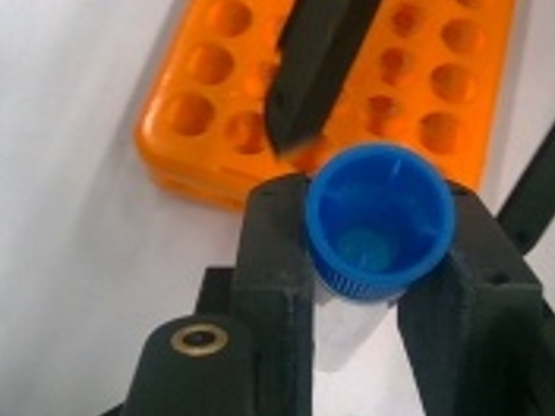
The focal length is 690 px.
Of the two, the spot at pixel column 222, row 39 and the spot at pixel column 443, row 379, the one nearest the camera is the spot at pixel column 443, row 379.
Of the two, the spot at pixel column 26, row 20 and the blue-capped tube located at column 367, row 237, the one nearest the camera is the blue-capped tube located at column 367, row 237.
Of the two, the spot at pixel column 348, row 382 and the spot at pixel column 379, row 206, the one nearest the camera is the spot at pixel column 379, row 206.
Of the two, the spot at pixel column 282, row 206 and the spot at pixel column 525, row 266, the one nearest the camera is the spot at pixel column 525, row 266.
The distance from the spot at pixel column 26, row 20 to the blue-capped tube located at column 367, row 237 is 25.8 centimetres.
